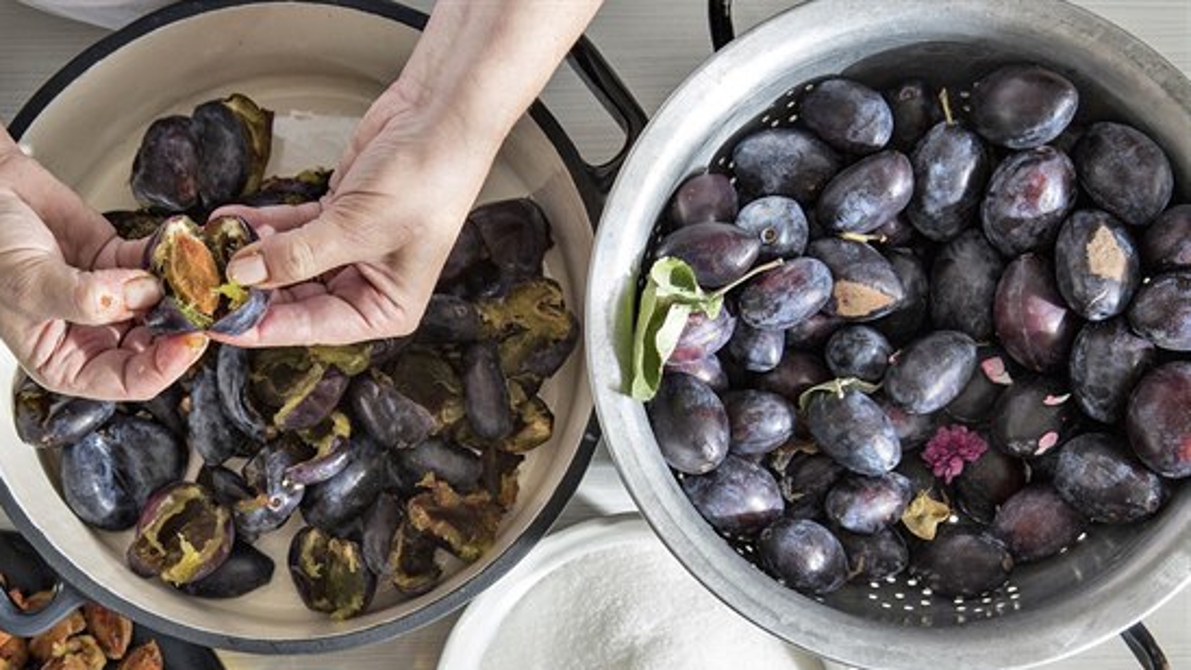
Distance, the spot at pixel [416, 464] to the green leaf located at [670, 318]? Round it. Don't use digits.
Eighteen centimetres

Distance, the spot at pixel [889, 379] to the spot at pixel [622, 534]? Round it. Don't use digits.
Eighteen centimetres

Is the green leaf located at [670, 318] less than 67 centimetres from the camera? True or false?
False

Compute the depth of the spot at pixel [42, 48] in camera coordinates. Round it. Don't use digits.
One hundred six centimetres

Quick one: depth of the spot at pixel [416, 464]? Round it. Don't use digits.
Ninety-eight centimetres

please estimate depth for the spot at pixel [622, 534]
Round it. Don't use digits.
One hundred two centimetres

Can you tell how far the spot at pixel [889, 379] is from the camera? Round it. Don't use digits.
Ninety centimetres

